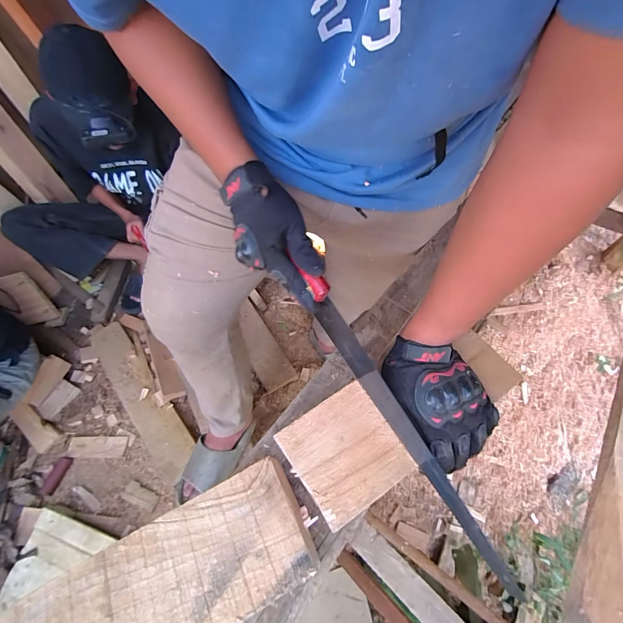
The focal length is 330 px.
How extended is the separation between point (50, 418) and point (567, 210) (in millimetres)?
1452

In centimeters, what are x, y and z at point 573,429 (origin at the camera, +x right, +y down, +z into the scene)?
(105.0, 47.2, 131.5)

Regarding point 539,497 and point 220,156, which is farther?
point 539,497

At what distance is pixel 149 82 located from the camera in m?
0.350

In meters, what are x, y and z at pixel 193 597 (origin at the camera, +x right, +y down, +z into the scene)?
(-0.113, 0.274, 0.314)

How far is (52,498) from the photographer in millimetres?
1006

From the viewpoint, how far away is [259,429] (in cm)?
103.3

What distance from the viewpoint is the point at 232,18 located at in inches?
8.45

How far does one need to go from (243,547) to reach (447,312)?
1.020 ft

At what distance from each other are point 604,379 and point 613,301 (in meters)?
0.381

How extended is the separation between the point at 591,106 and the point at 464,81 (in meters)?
0.083

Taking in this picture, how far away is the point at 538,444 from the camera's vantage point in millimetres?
1274

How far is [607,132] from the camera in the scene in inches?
7.55

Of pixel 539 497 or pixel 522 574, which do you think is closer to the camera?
pixel 522 574

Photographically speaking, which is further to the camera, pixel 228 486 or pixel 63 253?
pixel 63 253

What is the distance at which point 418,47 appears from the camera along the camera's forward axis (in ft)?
0.682

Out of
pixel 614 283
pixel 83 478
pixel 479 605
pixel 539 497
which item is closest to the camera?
pixel 479 605

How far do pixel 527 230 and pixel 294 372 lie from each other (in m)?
0.949

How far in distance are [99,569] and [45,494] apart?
95.9 centimetres

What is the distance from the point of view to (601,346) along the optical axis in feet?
4.826

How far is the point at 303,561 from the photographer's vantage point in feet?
1.057

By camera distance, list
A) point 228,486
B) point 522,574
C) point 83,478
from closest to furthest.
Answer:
point 228,486 < point 83,478 < point 522,574

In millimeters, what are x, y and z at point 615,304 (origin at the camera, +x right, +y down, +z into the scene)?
(1430, -34, 1543)
